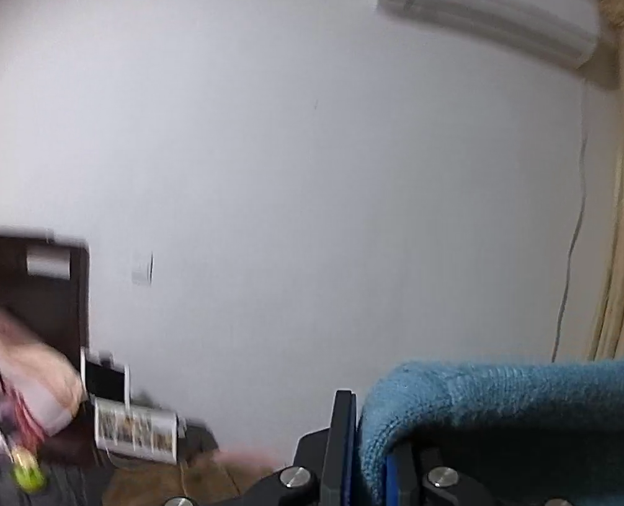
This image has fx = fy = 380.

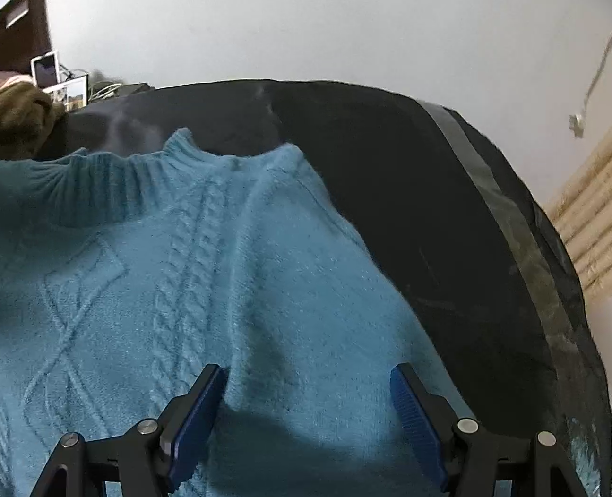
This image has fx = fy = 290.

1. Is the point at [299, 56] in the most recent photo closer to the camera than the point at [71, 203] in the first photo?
Yes.
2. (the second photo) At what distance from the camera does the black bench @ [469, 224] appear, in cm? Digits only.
21.3
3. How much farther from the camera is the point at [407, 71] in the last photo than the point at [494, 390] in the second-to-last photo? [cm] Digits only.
53.3
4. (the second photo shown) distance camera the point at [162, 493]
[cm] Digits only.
4.2
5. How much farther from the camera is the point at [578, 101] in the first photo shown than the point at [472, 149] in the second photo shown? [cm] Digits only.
86.0
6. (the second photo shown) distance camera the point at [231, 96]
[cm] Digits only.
29.3
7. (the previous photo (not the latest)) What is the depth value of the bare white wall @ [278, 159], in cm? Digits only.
119.4
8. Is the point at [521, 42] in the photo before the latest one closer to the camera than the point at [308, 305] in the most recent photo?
No.
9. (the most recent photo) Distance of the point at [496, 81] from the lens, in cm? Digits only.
54.8
